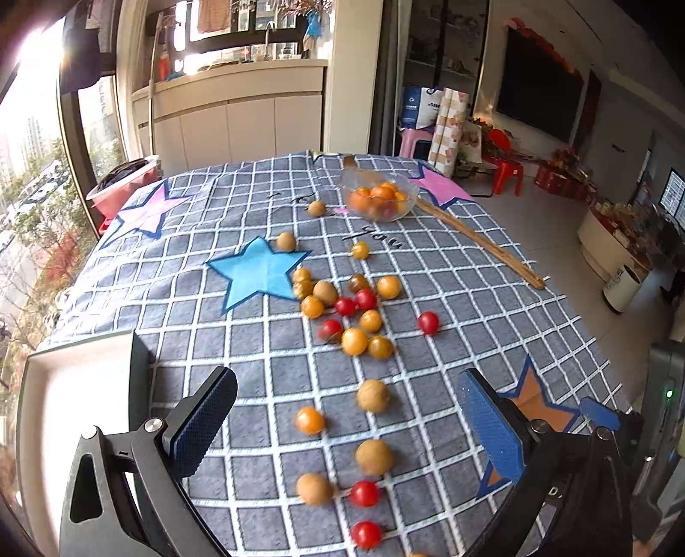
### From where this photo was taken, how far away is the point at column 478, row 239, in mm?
376

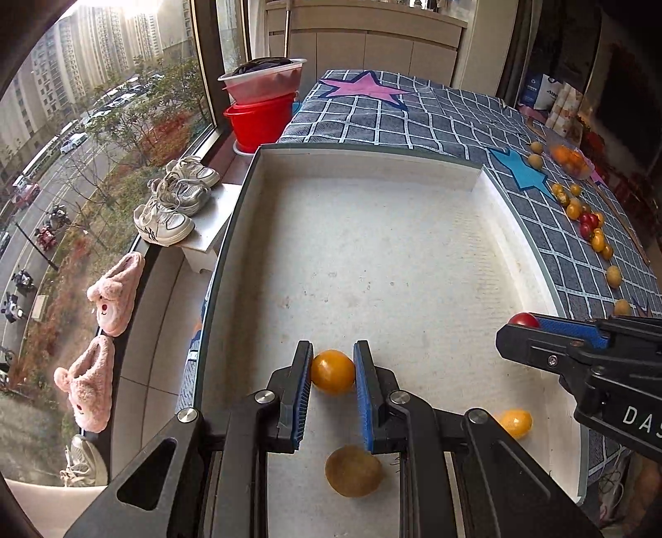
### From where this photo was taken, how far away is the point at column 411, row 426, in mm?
64

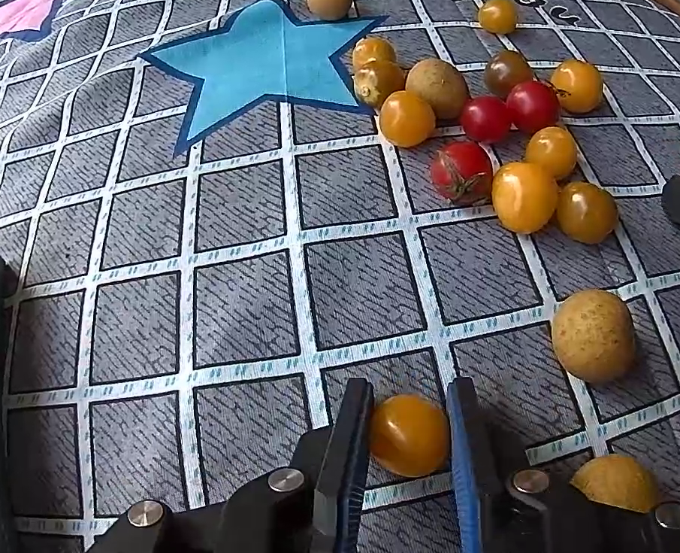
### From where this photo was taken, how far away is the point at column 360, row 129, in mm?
183

